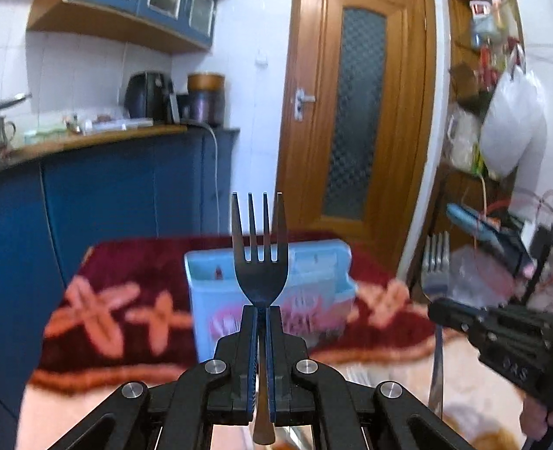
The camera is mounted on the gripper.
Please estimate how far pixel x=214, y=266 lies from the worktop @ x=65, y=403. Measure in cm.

22.6 cm

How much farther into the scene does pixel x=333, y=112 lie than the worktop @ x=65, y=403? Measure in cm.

119.4 cm

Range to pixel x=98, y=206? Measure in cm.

65.8 cm

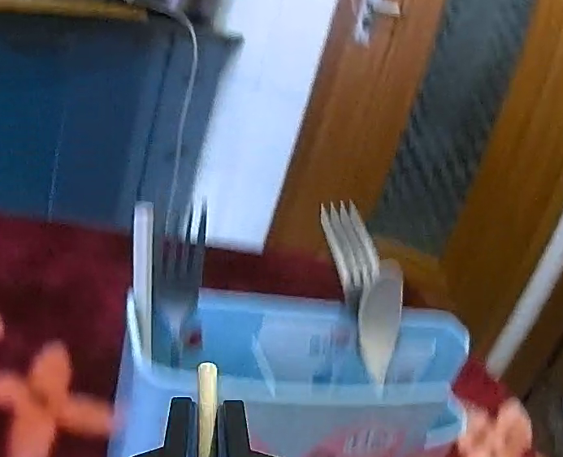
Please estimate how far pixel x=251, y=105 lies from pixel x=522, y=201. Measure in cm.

89.2 cm

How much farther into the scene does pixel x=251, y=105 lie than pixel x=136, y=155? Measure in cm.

35.7 cm

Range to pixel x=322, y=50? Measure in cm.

146.1 cm

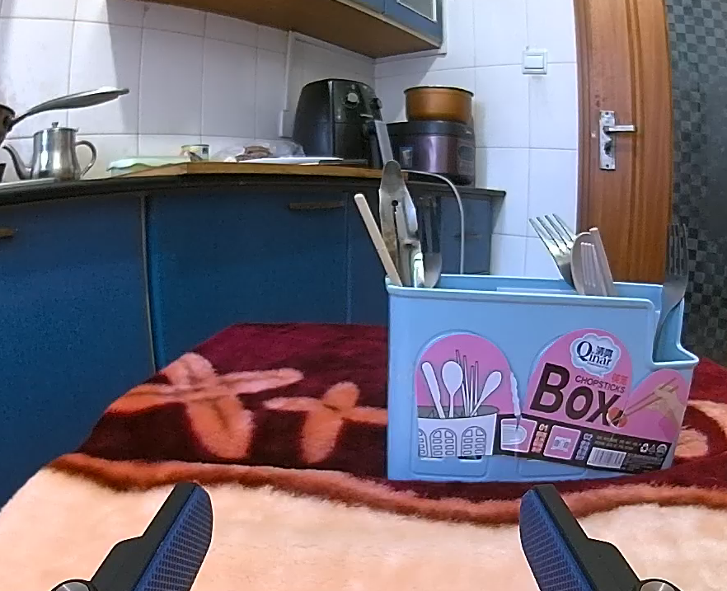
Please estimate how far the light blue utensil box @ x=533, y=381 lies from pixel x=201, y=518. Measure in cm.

19.5 cm

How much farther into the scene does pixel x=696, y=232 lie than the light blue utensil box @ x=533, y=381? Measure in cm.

98.5 cm

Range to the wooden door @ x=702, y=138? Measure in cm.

118.0 cm

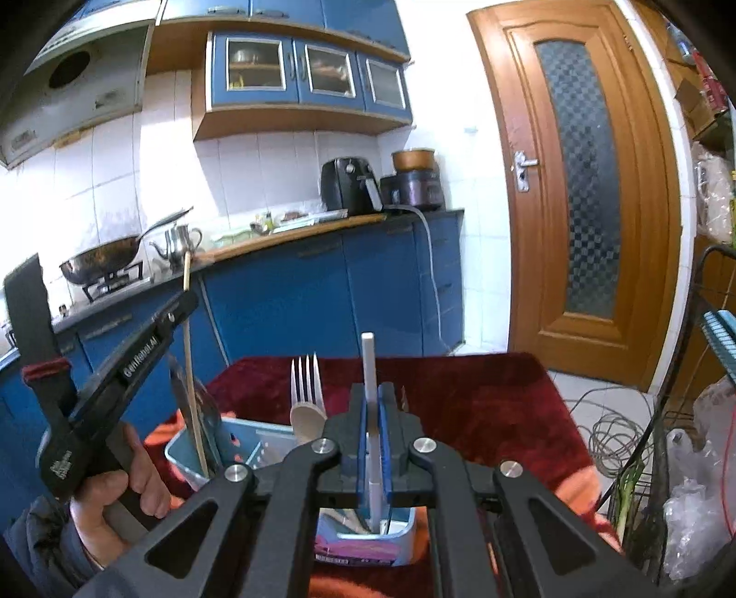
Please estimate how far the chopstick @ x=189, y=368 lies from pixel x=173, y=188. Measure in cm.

109.1 cm

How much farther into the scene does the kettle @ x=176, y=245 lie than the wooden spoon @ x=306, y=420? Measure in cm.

69.1 cm

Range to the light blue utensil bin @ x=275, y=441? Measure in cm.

19.7 cm

